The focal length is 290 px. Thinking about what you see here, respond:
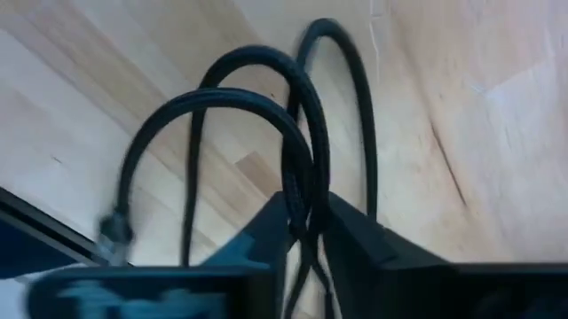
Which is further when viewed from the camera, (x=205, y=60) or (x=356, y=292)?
(x=205, y=60)

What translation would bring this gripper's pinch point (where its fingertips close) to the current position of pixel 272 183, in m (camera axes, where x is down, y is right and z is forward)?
(-0.005, -0.016, 0.035)

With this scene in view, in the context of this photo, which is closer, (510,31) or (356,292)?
(356,292)

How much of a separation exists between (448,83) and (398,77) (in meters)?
0.022

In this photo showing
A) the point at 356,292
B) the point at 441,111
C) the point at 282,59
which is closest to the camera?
the point at 356,292

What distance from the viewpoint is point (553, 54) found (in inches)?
4.34

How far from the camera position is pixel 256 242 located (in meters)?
0.068

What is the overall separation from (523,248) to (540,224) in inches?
0.82

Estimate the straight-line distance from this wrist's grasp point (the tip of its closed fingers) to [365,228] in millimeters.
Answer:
34

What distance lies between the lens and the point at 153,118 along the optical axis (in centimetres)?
11.2

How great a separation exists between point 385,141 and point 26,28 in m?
0.145

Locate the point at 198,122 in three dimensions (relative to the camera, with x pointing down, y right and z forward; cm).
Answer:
(-1.5, -3.6, 12.3)

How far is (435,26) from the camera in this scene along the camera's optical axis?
10.3 cm

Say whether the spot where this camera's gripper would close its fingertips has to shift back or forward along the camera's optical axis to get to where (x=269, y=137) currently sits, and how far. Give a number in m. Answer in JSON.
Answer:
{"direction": "forward", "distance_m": 0.019}

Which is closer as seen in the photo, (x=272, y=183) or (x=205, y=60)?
(x=205, y=60)

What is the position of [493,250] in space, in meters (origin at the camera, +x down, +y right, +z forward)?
(0.058, 0.130, 0.177)

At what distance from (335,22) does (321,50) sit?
0.010 metres

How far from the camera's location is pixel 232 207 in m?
0.152

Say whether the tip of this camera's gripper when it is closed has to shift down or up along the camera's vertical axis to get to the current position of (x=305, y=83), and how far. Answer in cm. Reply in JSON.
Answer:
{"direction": "up", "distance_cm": 4.2}

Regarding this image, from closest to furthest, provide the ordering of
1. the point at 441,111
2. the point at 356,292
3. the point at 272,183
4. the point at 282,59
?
the point at 356,292 → the point at 282,59 → the point at 441,111 → the point at 272,183

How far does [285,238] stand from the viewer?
7.8 cm

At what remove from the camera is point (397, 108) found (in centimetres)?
12.2

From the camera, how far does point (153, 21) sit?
0.100 metres

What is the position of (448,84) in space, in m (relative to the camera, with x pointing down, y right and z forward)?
(-0.030, 0.067, 0.116)

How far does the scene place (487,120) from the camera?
0.413 feet

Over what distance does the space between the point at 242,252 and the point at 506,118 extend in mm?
130

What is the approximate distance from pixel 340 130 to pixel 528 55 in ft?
0.252
